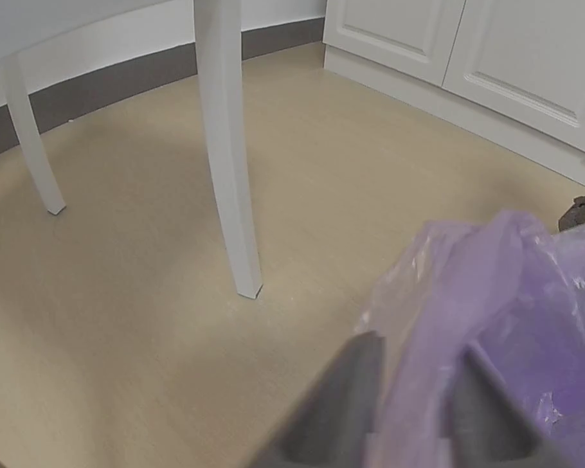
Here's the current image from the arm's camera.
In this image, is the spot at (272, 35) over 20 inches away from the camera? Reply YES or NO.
YES.
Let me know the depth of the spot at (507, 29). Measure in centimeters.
50.9 centimeters.
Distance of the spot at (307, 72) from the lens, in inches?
36.5 inches.
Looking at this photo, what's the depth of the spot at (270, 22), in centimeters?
95.1 centimeters.
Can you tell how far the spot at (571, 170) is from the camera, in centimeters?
58.4 centimeters.
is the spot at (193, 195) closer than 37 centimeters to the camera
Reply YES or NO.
NO.
